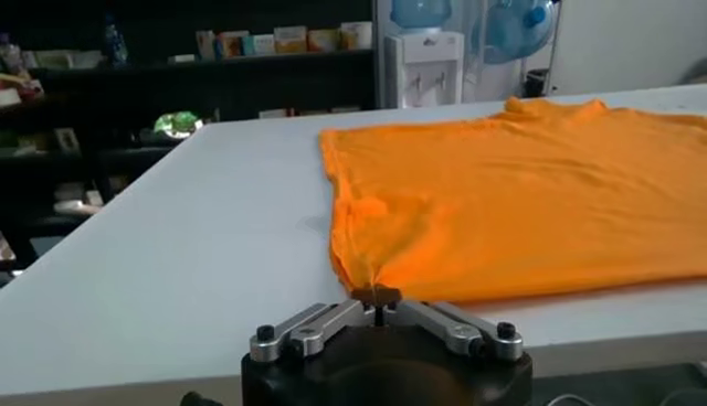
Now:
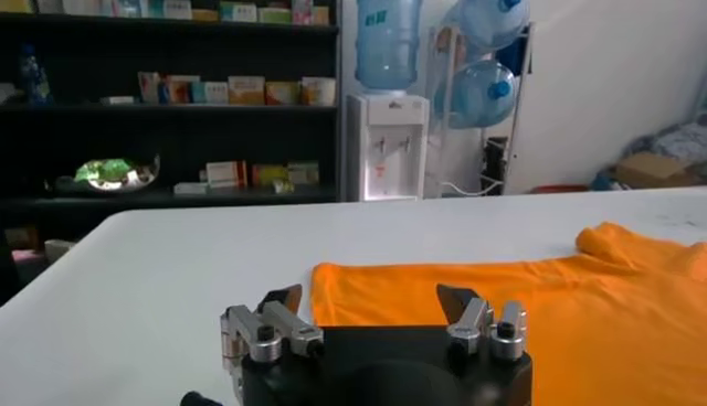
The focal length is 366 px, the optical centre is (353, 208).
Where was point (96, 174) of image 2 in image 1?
[170, 125]
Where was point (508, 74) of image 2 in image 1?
[546, 1]
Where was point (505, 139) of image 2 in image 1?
[545, 71]
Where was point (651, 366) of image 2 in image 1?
[576, 175]
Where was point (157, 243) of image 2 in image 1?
[236, 138]
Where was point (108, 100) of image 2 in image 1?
[174, 59]
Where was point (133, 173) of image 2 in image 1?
[199, 123]
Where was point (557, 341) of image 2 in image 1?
[514, 167]
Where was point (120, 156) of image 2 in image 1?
[187, 109]
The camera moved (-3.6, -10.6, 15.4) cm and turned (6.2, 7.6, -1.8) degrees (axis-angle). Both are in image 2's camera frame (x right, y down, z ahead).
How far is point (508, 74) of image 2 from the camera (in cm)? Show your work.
Same point in image 1: (546, 1)
Lens distortion: small
Corrected for the turn = (546, 1) rotated by (-6.2, -7.6, 1.8) degrees = (485, 65)
Parallax in x = 485 - 508 = -23 px
Pixels from centre = 485 - 353 = 132 px
Depth = (focal length * move right - pixels from centre * move ahead) / parallax = (366 * (-3.6) - 132 * 15.4) / (-23) = (-1317.6 - 2032.8) / (-23) = -3350.4 / (-23) = 145.7 cm
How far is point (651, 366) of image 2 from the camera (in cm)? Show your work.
Same point in image 1: (576, 175)
Lens distortion: small
Corrected for the turn = (576, 175) rotated by (-6.2, -7.6, 1.8) degrees = (514, 221)
Parallax in y = 221 - 366 = -145 px
Pixels from centre = 221 - 208 = 13 px
Depth = (focal length * move down - pixels from centre * move ahead) / parallax = (366 * (-10.6) - 13 * 15.4) / (-145) = (-3879.6 - 200.2) / (-145) = -4079.8 / (-145) = 28.1 cm
